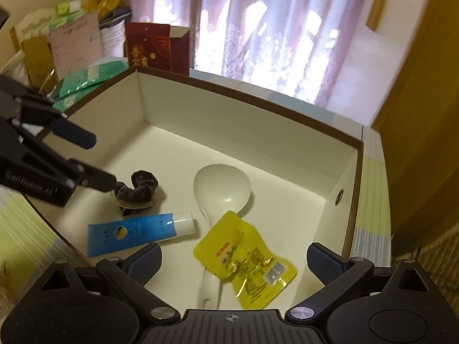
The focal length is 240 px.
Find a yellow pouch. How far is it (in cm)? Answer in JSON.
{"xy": [233, 251], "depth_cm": 24.9}
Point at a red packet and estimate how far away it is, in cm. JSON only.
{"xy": [159, 46], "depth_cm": 33.6}
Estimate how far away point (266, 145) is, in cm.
31.3
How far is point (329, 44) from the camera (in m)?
1.025
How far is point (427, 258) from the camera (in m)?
0.547
